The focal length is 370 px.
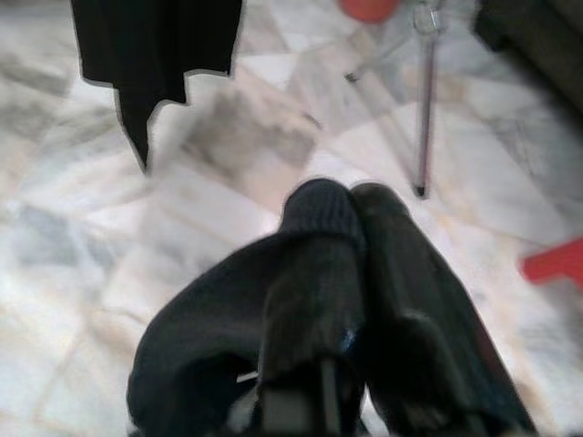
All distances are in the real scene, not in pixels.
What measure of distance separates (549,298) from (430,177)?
14.49 inches

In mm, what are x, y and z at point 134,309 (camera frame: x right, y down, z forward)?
(-303, 182, 707)

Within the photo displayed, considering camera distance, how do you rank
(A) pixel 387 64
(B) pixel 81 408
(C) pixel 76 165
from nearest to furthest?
(B) pixel 81 408 < (C) pixel 76 165 < (A) pixel 387 64

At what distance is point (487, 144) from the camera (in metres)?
0.940

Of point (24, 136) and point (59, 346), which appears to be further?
point (24, 136)

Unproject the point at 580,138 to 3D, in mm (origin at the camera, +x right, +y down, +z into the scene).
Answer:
(761, -199, 967)

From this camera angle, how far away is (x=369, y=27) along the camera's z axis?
1.149 meters

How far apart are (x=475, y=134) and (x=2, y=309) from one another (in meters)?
1.124

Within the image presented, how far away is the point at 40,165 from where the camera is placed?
0.848 meters

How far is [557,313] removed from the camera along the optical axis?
79.9 centimetres

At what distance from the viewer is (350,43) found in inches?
43.55

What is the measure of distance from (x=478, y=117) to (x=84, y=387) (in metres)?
1.087

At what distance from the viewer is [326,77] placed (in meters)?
1.027

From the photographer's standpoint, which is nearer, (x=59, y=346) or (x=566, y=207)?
(x=59, y=346)

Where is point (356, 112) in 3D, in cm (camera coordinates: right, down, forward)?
(17.1, -26.9, 97.2)

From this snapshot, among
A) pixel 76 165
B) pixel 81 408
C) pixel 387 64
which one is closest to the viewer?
pixel 81 408

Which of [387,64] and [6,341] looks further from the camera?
[387,64]

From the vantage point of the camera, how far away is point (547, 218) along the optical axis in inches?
33.46

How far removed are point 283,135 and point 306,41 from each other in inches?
14.54

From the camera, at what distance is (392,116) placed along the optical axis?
0.970 meters

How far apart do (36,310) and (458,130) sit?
103.4 centimetres

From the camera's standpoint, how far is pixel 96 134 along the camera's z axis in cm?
89.5

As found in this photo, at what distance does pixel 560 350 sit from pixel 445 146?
51.3cm
